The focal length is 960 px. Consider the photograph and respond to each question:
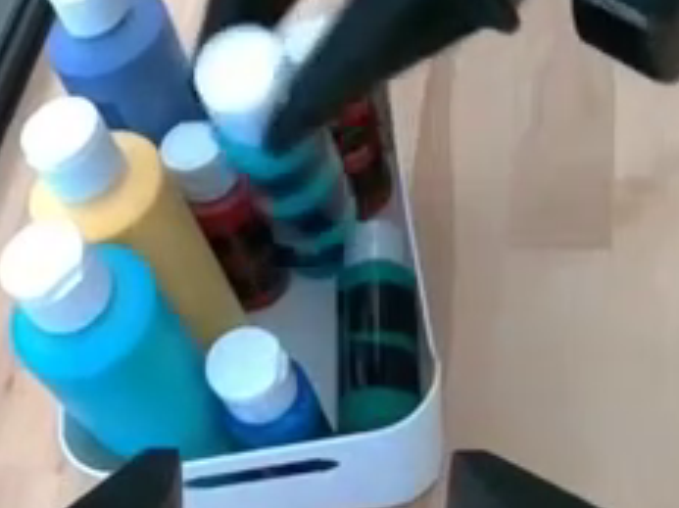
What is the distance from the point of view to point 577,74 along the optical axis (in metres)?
0.496

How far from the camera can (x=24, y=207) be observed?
0.521 meters

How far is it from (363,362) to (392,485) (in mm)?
48

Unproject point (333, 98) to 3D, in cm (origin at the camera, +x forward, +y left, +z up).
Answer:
(27.0, 0.3, 4.3)

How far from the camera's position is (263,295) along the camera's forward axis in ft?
1.436

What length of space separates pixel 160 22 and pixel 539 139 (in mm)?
198

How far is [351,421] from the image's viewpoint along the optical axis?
35.3 centimetres

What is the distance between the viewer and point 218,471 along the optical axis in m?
0.319

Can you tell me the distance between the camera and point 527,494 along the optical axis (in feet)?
0.298

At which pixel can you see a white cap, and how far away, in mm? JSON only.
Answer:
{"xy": [242, 74], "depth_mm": 275}

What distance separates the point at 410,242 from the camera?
0.406m

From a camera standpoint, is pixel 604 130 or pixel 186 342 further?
pixel 604 130

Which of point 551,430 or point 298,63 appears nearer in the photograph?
point 298,63

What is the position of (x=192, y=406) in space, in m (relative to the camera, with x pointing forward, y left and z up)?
(0.315, 0.050, -0.052)

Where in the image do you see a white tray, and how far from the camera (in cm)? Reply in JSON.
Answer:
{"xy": [298, 471], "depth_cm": 33.5}

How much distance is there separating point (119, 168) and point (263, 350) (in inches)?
3.00

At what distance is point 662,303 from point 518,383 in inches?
2.71

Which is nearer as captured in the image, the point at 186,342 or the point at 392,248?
the point at 186,342

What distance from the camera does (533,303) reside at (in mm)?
422
